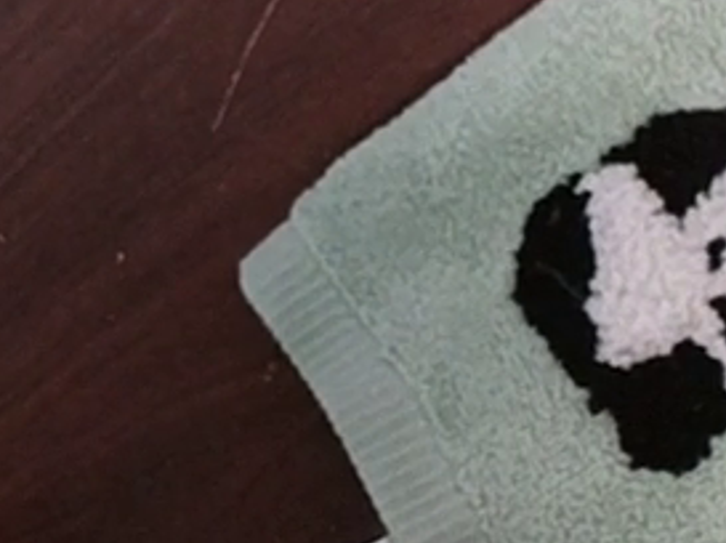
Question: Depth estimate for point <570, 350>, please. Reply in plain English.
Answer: Point <570, 350> sits about 14.8 centimetres away.

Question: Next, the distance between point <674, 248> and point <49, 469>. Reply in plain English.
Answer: Close to 14.8 centimetres.

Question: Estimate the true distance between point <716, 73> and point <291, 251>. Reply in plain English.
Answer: Roughly 8.9 centimetres in a straight line.

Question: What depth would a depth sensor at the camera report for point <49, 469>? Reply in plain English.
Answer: It's 20.1 centimetres away.

